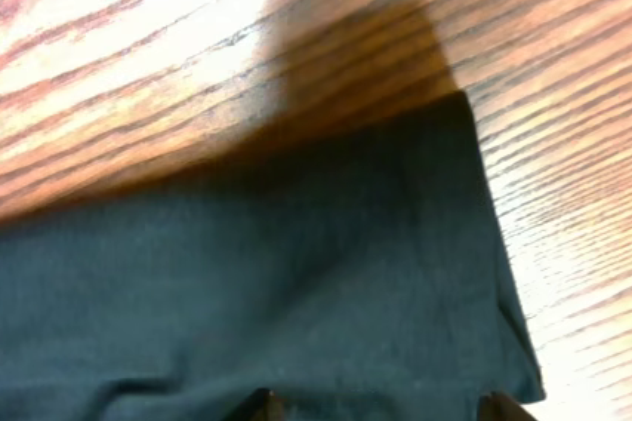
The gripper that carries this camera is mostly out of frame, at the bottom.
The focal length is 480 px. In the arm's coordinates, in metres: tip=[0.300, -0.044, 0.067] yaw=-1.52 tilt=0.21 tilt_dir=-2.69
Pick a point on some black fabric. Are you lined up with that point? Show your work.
Black fabric: at (304, 279)
Going straight down, the gripper lands at: (360, 221)
Error right in the picture ≈ -0.019 m
Error up in the picture ≈ -0.020 m
Picture right, in the arm's axes = (cos(yaw), sin(yaw)) = (cos(-1.52), sin(-1.52)) = (0.051, -0.999)
Picture up, in the arm's axes = (-sin(yaw), cos(yaw)) = (0.999, 0.051)
Move = error right × picture right + error up × picture up = -0.019 × (0.051, -0.999) + (-0.020) × (0.999, 0.051) = (-0.021, 0.018) m
Target = tip + move = (0.300, -0.044) + (-0.021, 0.018) = (0.279, -0.026) m
Length of the move = √((-0.021)² + 0.018²) = 0.028 m
Lined up (within 0.02 m)? 0.028 ≥ 0.02, so no
